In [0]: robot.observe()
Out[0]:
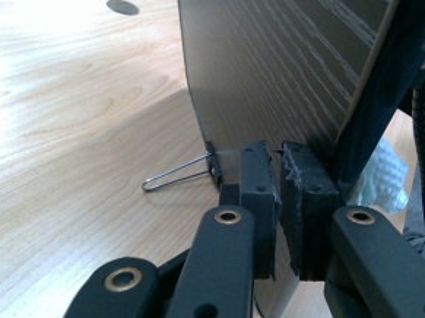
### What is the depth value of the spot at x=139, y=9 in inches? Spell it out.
twenty-one inches

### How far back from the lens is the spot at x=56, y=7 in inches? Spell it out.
eighteen inches

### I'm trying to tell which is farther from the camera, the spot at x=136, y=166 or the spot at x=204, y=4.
the spot at x=136, y=166

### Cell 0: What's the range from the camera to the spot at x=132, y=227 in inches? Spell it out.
ten inches

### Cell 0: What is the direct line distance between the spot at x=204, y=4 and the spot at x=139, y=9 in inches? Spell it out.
thirteen inches

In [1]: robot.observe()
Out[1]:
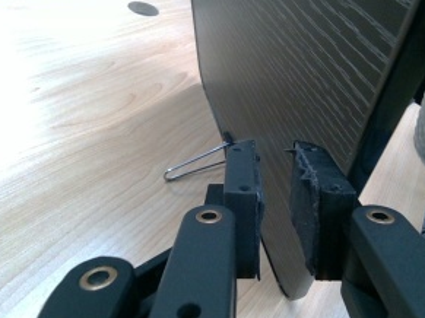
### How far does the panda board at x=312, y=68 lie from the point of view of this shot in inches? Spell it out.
four inches

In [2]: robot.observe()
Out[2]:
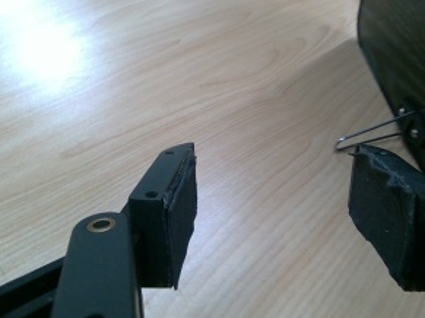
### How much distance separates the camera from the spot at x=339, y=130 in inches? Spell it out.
ten inches

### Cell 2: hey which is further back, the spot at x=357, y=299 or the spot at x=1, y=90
the spot at x=1, y=90

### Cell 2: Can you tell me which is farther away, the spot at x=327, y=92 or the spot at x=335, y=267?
the spot at x=327, y=92

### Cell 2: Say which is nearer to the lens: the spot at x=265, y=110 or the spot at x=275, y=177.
the spot at x=275, y=177

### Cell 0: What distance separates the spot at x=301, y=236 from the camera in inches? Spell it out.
three inches

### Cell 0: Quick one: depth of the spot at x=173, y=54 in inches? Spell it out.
eighteen inches

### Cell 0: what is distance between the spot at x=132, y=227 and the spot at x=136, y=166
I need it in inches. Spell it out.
three inches

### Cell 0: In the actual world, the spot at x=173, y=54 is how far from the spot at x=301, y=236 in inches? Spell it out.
seventeen inches

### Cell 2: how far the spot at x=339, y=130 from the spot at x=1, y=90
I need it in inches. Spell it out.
ten inches

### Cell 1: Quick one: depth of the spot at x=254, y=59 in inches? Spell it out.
eight inches

